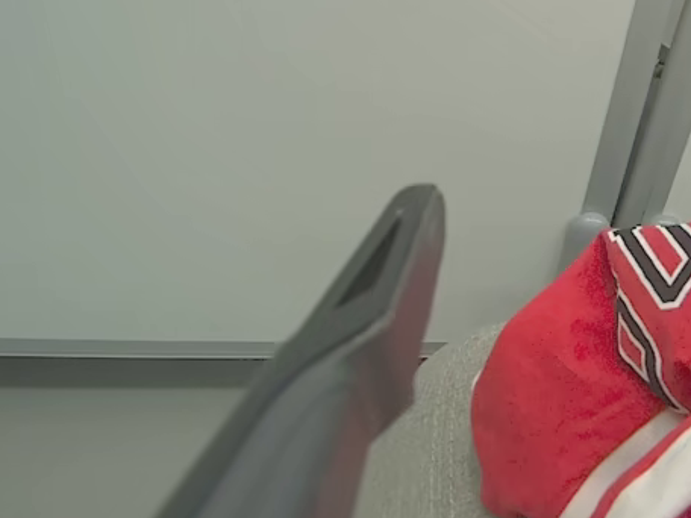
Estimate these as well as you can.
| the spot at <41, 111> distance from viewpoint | 0.592 metres |
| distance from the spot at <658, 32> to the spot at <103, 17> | 0.399 metres |
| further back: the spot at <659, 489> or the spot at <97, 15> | the spot at <97, 15> |
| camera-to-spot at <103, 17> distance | 0.546 metres |
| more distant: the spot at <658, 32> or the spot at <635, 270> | the spot at <658, 32> |
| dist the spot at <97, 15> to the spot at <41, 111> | 0.087 metres |
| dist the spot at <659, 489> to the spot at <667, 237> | 0.086 metres |
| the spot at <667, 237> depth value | 0.241 metres |
